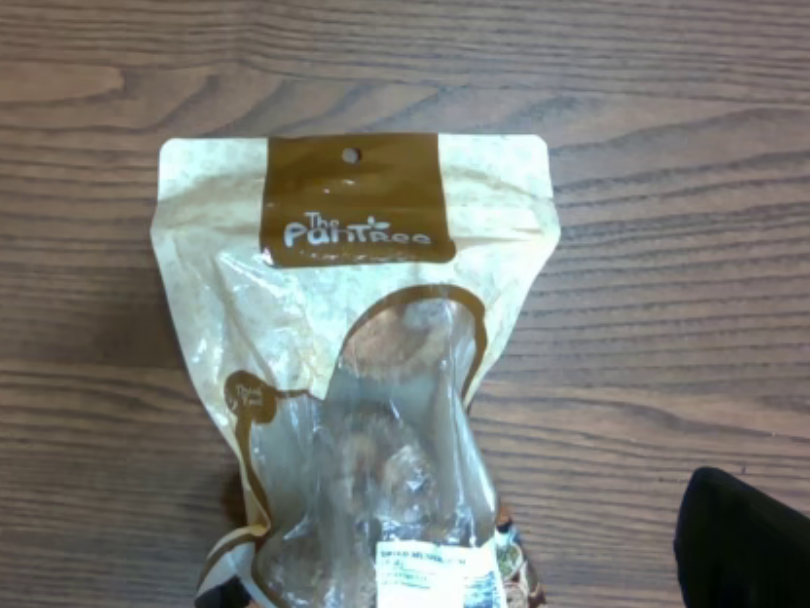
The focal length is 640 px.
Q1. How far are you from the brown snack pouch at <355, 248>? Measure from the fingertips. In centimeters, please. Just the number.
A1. 14.0

